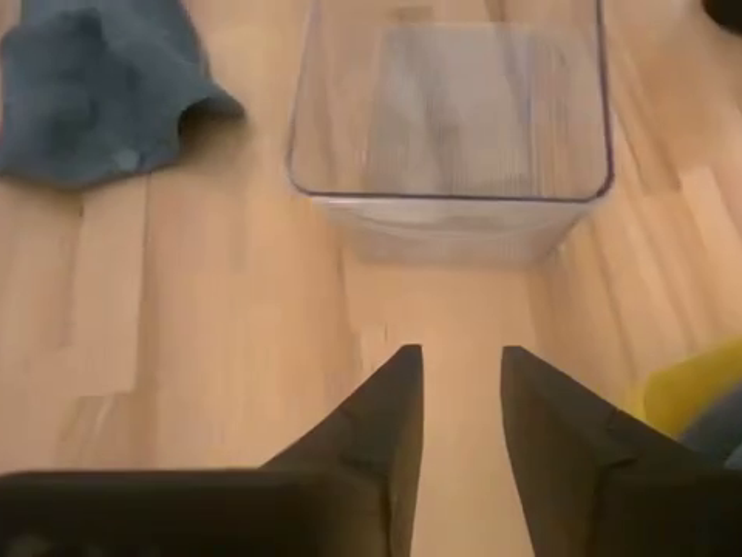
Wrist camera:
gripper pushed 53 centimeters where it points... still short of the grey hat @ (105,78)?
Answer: No.
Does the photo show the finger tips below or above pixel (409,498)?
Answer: Above.
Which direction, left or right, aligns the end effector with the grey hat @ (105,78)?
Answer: Left.
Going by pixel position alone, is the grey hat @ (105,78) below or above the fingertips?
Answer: Above.
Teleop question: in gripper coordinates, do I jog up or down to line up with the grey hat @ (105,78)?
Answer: Up.
